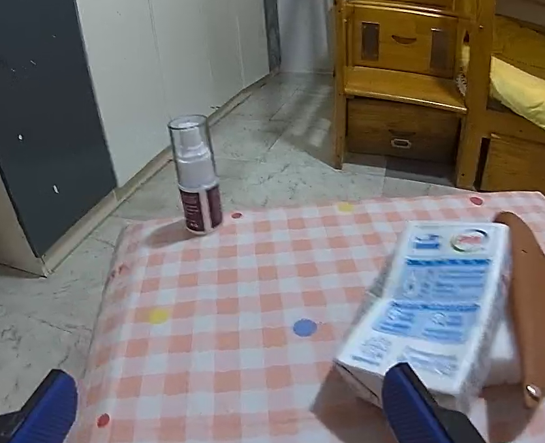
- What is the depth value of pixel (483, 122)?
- About 1129 mm
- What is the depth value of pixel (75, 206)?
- About 1028 mm
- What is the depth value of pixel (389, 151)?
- About 1419 mm
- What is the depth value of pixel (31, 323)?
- About 811 mm
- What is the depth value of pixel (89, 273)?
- About 962 mm
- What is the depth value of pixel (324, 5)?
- About 2353 mm
